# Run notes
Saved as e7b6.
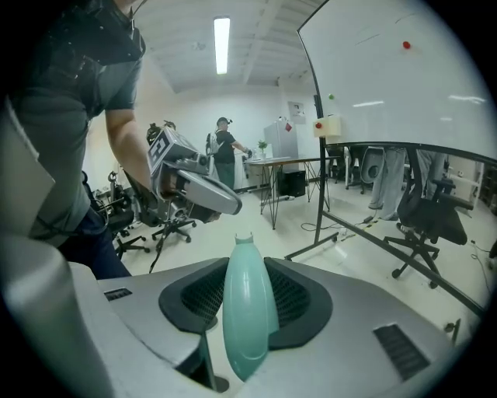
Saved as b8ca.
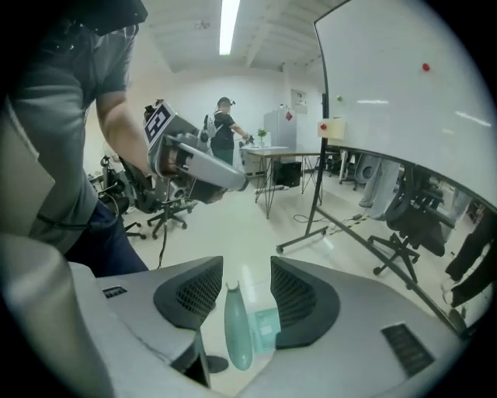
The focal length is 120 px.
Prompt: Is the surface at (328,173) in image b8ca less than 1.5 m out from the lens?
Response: No

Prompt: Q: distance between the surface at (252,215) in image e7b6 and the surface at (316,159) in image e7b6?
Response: 1.32 m

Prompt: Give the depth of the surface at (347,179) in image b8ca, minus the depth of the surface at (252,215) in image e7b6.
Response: 0.64 m

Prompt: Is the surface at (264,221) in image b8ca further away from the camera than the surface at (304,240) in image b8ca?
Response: Yes

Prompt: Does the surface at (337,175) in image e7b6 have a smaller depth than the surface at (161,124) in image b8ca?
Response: No

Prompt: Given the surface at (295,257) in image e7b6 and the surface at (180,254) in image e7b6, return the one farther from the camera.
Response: The surface at (180,254) in image e7b6

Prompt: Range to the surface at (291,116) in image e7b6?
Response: 2.99 m

